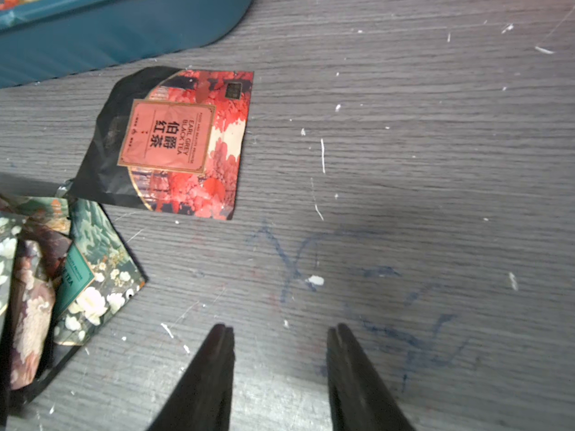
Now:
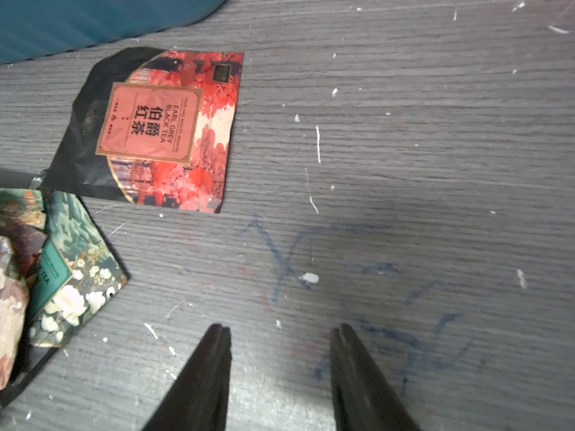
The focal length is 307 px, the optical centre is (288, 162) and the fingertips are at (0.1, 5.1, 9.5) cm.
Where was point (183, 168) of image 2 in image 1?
[197, 178]
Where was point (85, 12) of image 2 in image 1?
[110, 37]
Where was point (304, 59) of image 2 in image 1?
[310, 77]
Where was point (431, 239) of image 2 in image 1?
[428, 244]
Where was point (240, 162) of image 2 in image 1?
[251, 173]
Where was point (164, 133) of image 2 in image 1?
[180, 145]
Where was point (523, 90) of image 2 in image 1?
[512, 106]
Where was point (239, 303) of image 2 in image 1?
[249, 304]
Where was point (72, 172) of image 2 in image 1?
[95, 182]
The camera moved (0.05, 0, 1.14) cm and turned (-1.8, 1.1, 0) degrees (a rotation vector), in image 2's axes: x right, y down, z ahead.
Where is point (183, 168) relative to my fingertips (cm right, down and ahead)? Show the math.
Match in image 1: (197, 178)
Lens distortion: small
With the camera's turn undone = (197, 178) rotated by (1.8, -1.1, 0) degrees = (191, 168)
Parallax in x = 191 - 183 = 8 px, too small to triangulate
Depth by eye ≈ 14.9 cm
Right of the camera = (x - centre x) × depth / focal length = (183 - 288) × 14.9 / 307 = -5.1 cm
Down from the camera = (y - centre y) × depth / focal length = (168 - 162) × 14.9 / 307 = 0.3 cm
From the fingertips = (right, down, depth) - fingertips = (-5.1, 0.3, 14.9) - (0.1, 5.1, 9.5) = (-5.2, -4.8, 5.4) cm
Would the fingertips close on that exact spot? no
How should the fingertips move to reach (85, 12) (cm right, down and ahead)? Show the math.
Match in image 1: (110, 37)
Lens distortion: small
With the camera's turn undone = (110, 37) rotated by (1.8, -1.1, 0) degrees = (100, 24)
Parallax in x = 100 - 85 = 15 px
Pixels from centre = 100 - 288 = -188 px
Depth = (focal length × move right - pixels from centre × move ahead) / parallax = (307 × 0.05 - (-188) × 1.14) / 15 = (15.35 - (-214.32)) / 15 = 229.67 / 15 = 15.3 cm
Right of the camera ≈ -10.1 cm
Down from the camera ≈ -7.0 cm
From the fingertips = (right, down, depth) - fingertips = (-10.1, -7.0, 15.3) - (0.1, 5.1, 9.5) = (-10.2, -12.1, 5.8) cm
Would the fingertips close on that exact spot? no
